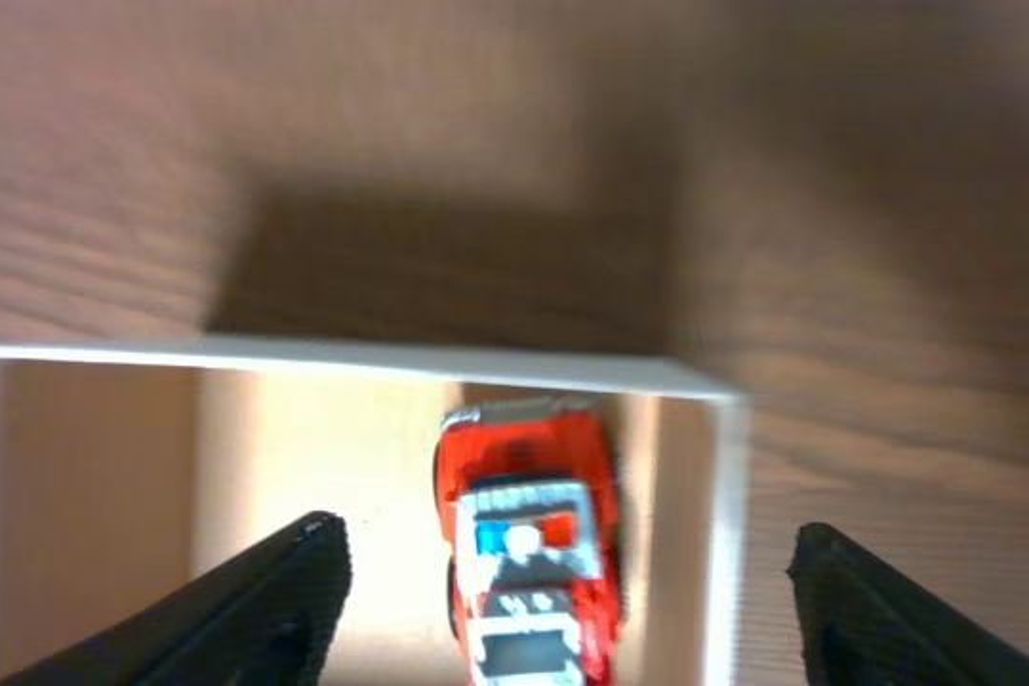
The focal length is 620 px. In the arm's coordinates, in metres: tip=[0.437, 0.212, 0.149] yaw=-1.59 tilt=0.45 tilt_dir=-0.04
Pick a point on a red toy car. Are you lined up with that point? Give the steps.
Red toy car: at (523, 469)
Going straight down, the gripper lands at: (563, 455)
Error right in the picture ≈ -0.013 m
Error up in the picture ≈ -0.004 m
Picture right, in the arm's axes = (cos(yaw), sin(yaw)) = (cos(-1.59), sin(-1.59)) = (-0.019, -1.000)
Picture up, in the arm's axes = (-sin(yaw), cos(yaw)) = (1.000, -0.019)
Move = error right × picture right + error up × picture up = -0.013 × (-0.019, -1.000) + (-0.004) × (1.000, -0.019) = (-0.004, 0.013) m
Goal = tip + move = (0.437, 0.212) + (-0.004, 0.013) = (0.433, 0.225) m
Distance to move = √((-0.004)² + 0.013²) = 0.014 m
Lined up (within 0.02 m)? 0.014 < 0.02, so yes
